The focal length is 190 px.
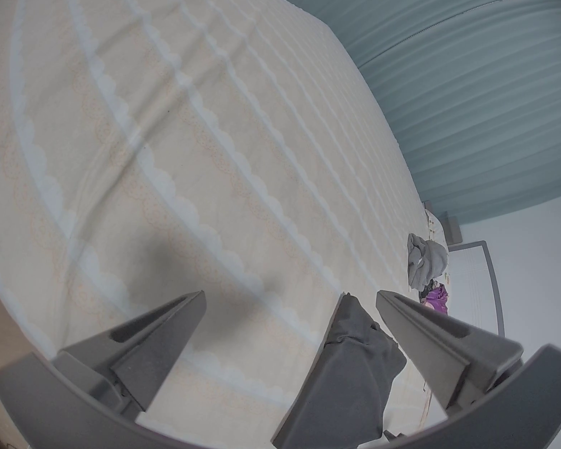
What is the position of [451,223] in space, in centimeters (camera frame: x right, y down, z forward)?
(161.7, 2.5, 136.4)

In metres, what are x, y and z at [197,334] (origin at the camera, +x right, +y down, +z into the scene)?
(-0.063, 0.084, 0.126)

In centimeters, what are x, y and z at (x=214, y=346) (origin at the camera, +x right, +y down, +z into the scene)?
(-5.3, 9.8, 13.2)

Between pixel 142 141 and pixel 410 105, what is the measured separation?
1.62 meters

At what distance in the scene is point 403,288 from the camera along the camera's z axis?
1.533 ft

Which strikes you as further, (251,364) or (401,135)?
(401,135)

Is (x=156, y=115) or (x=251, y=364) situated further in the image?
(x=251, y=364)

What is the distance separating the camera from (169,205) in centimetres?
13.0

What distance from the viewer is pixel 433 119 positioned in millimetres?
989

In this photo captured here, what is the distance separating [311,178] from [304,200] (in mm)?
41

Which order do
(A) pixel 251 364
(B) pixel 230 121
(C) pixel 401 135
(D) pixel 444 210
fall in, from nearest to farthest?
(A) pixel 251 364
(B) pixel 230 121
(C) pixel 401 135
(D) pixel 444 210

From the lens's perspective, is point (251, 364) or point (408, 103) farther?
point (408, 103)

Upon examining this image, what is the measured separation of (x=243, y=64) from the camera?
0.668 ft

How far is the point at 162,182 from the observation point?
128mm

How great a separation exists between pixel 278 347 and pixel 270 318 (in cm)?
3.3

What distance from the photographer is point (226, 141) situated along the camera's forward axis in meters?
0.17

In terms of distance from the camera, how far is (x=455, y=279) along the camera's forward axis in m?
1.03

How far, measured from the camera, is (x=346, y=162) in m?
0.34

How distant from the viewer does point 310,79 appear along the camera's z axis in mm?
328

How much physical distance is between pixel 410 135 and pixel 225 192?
161.5 centimetres

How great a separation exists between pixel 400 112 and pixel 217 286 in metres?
1.62

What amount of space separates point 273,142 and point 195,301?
194mm

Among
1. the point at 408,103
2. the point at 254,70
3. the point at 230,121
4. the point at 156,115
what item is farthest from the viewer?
the point at 408,103
